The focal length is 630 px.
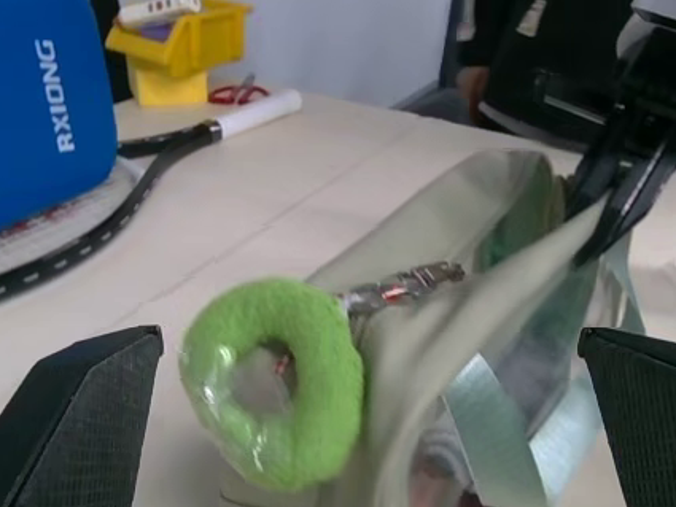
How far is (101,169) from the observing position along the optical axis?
603mm

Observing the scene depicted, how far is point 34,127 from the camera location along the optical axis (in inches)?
20.74

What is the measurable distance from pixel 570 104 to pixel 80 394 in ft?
1.04

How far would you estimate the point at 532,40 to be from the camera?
2.910 feet

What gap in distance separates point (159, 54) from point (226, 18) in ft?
0.39

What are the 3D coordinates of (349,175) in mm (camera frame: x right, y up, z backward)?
(12, 85, -706)

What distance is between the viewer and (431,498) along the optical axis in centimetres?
23.0

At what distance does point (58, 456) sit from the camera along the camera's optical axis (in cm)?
6.4

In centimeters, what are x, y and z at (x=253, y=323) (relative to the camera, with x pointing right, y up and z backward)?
(-2.8, -2.3, -20.3)

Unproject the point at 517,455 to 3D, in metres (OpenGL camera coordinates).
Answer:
(0.066, -0.075, -0.227)

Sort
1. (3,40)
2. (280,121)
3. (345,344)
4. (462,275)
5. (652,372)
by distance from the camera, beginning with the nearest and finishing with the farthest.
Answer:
(652,372), (345,344), (462,275), (3,40), (280,121)

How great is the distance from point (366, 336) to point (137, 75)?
75.6 centimetres

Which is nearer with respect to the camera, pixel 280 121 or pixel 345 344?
pixel 345 344

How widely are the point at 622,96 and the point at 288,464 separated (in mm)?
223

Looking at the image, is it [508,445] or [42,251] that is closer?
[508,445]

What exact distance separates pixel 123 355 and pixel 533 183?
0.27 metres

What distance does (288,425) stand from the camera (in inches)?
7.36

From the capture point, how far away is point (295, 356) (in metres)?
0.20

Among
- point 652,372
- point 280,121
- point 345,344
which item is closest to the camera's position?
point 652,372

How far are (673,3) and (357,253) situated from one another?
154 millimetres

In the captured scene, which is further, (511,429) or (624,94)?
(624,94)

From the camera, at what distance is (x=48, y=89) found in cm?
53.4

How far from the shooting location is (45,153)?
54.1cm
